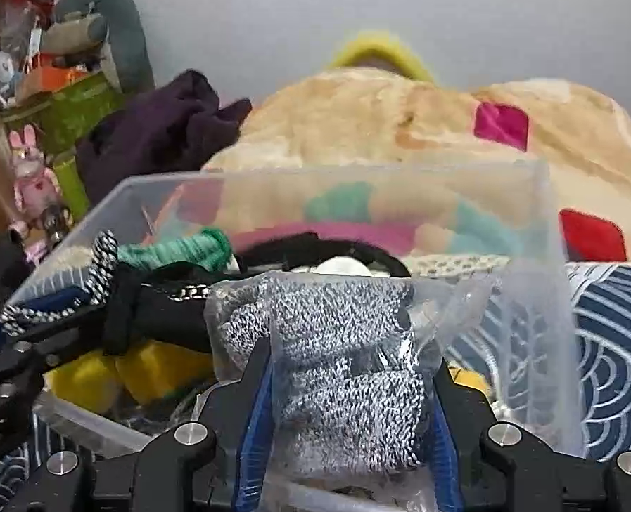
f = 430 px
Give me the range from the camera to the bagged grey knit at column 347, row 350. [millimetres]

115 millimeters

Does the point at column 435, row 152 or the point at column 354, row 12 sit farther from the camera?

the point at column 354, row 12

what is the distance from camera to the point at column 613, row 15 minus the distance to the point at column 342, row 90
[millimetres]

292 millimeters

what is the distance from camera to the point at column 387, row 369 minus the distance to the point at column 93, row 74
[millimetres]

-1256 millimeters

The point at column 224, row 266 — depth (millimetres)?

218 millimeters

